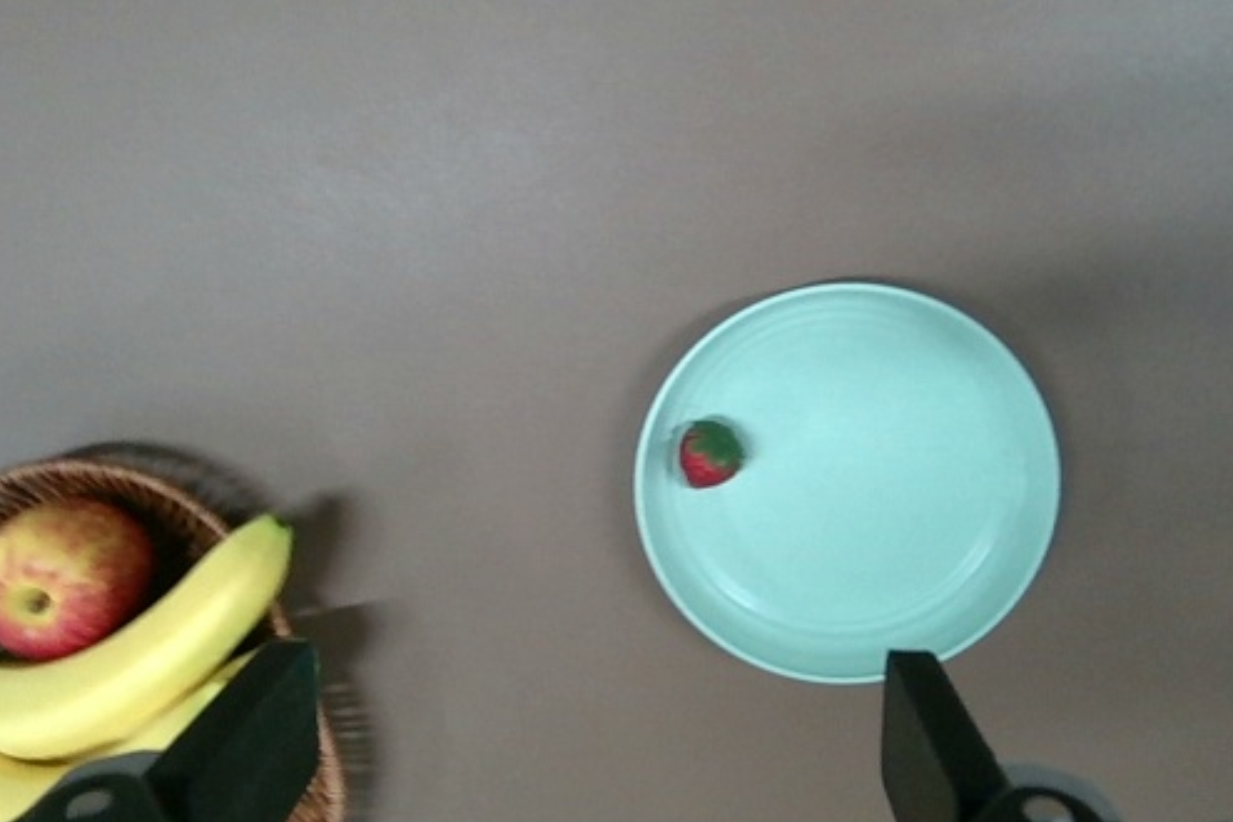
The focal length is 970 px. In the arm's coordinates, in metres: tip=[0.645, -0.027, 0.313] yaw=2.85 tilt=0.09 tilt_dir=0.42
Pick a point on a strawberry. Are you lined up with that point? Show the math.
Strawberry: pixel (708, 452)
Going straight down, the gripper lands at: (681, 382)
Offset right in the picture ≈ 0.013 m
Offset up in the picture ≈ -0.032 m
Picture right, in the arm's axes = (cos(yaw), sin(yaw)) = (cos(2.85), sin(2.85)) = (-0.958, 0.287)
Picture up, in the arm's axes = (-sin(yaw), cos(yaw)) = (-0.287, -0.958)
Move = offset right × picture right + offset up × picture up = 0.013 × (-0.958, 0.287) + (-0.032) × (-0.287, -0.958) = (-0.003, 0.034) m
Goal = tip + move = (0.645, -0.027) + (-0.003, 0.034) = (0.642, 0.007) m
Distance to move = √((-0.003)² + 0.034²) = 0.034 m
Lined up (within 0.02 m)? 0.034 ≥ 0.02, so no
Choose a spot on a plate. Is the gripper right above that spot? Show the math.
Plate: pixel (885, 516)
Going straight down, the gripper lands at: (681, 382)
Offset right in the picture ≈ 0.099 m
Offset up in the picture ≈ -0.072 m
Picture right, in the arm's axes = (cos(yaw), sin(yaw)) = (cos(2.85), sin(2.85)) = (-0.958, 0.287)
Picture up, in the arm's axes = (-sin(yaw), cos(yaw)) = (-0.287, -0.958)
Move = offset right × picture right + offset up × picture up = 0.099 × (-0.958, 0.287) + (-0.072) × (-0.287, -0.958) = (-0.074, 0.097) m
Goal = tip + move = (0.645, -0.027) + (-0.074, 0.097) = (0.571, 0.070) m
Distance to move = √((-0.074)² + 0.097²) = 0.122 m
Lined up (within 0.02 m)? 0.122 ≥ 0.02, so no
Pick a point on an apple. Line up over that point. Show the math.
Apple: pixel (61, 576)
Going straight down, the gripper lands at: (681, 382)
Offset right in the picture ≈ -0.283 m
Offset up in the picture ≈ -0.080 m
Picture right, in the arm's axes = (cos(yaw), sin(yaw)) = (cos(2.85), sin(2.85)) = (-0.958, 0.287)
Picture up, in the arm's axes = (-sin(yaw), cos(yaw)) = (-0.287, -0.958)
Move = offset right × picture right + offset up × picture up = -0.283 × (-0.958, 0.287) + (-0.080) × (-0.287, -0.958) = (0.294, -0.005) m
Goal = tip + move = (0.645, -0.027) + (0.294, -0.005) = (0.939, -0.032) m
Distance to move = √(0.294² + (-0.005)²) = 0.294 m
Lined up already (within 0.02 m)? 0.294 ≥ 0.02, so no
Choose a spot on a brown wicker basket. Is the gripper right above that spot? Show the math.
Brown wicker basket: pixel (183, 526)
Going straight down, the gripper lands at: (681, 382)
Offset right in the picture ≈ -0.253 m
Offset up in the picture ≈ -0.073 m
Picture right, in the arm's axes = (cos(yaw), sin(yaw)) = (cos(2.85), sin(2.85)) = (-0.958, 0.287)
Picture up, in the arm's axes = (-sin(yaw), cos(yaw)) = (-0.287, -0.958)
Move = offset right × picture right + offset up × picture up = -0.253 × (-0.958, 0.287) + (-0.073) × (-0.287, -0.958) = (0.263, -0.003) m
Goal = tip + move = (0.645, -0.027) + (0.263, -0.003) = (0.908, -0.030) m
Distance to move = √(0.263² + (-0.003)²) = 0.263 m
Lined up (within 0.02 m)? 0.263 ≥ 0.02, so no
